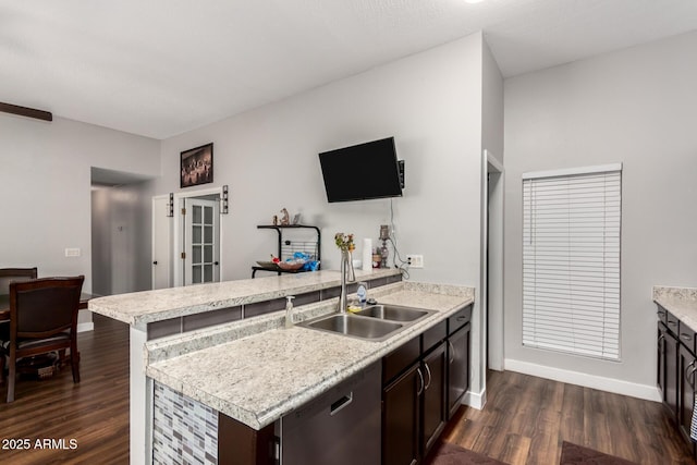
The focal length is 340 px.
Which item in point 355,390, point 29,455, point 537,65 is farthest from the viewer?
point 537,65

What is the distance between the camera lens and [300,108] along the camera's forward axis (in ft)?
12.6

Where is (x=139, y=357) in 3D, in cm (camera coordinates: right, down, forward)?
(-79, 48, 129)

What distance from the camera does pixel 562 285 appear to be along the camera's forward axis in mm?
3143

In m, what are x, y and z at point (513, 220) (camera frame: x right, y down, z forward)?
(1.64, -0.12, 3.38)

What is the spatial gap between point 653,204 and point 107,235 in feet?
28.3

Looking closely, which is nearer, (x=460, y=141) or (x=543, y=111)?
(x=460, y=141)

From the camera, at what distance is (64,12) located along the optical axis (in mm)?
2391

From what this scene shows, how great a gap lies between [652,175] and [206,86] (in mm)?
4232

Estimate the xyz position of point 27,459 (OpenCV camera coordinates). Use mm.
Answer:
(-1904, 1345, 2020)

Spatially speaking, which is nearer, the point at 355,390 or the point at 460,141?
the point at 355,390

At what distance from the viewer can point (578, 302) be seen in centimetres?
307

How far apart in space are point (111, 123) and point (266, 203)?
2704 millimetres

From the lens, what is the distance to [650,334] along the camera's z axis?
9.04ft

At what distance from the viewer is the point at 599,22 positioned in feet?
8.24

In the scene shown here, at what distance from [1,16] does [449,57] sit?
3.33m

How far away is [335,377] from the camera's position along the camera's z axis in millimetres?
1181

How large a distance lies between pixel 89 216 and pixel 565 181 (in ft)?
19.3

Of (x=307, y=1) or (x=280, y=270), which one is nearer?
(x=307, y=1)

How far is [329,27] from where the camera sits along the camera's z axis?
2.61 meters

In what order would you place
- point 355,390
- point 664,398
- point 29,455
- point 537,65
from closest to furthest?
1. point 355,390
2. point 29,455
3. point 664,398
4. point 537,65

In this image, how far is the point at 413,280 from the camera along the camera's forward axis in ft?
9.84

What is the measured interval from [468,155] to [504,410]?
1.99 metres
